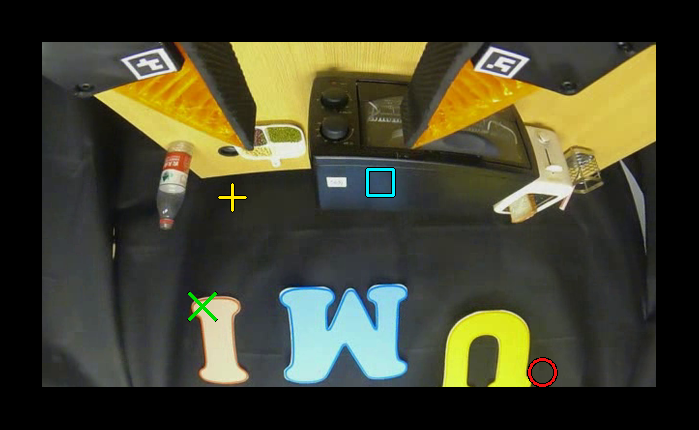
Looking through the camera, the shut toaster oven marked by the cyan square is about 17.9 inches away.
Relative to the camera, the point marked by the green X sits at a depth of 34.0 inches.
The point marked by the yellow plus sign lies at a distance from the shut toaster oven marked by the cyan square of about 24.8 inches.
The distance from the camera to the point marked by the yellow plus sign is 36.9 inches.
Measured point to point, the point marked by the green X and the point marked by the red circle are 44.7 inches apart.
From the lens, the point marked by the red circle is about 30.4 inches away.
